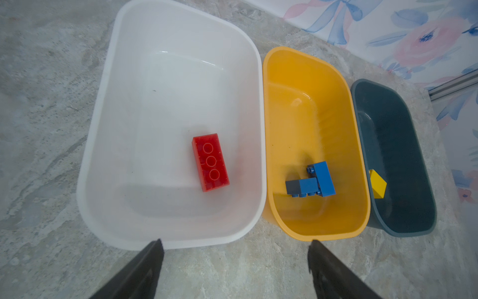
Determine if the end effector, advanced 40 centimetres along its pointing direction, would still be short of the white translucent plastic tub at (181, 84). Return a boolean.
False

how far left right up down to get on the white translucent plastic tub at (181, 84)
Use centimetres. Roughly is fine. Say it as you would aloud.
Left by seven centimetres; up by six centimetres

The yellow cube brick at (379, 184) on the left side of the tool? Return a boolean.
False

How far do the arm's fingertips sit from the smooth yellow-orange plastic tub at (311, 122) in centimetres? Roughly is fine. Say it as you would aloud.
Twenty-eight centimetres

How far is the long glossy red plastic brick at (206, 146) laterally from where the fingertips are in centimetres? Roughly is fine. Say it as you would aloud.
Left by three centimetres

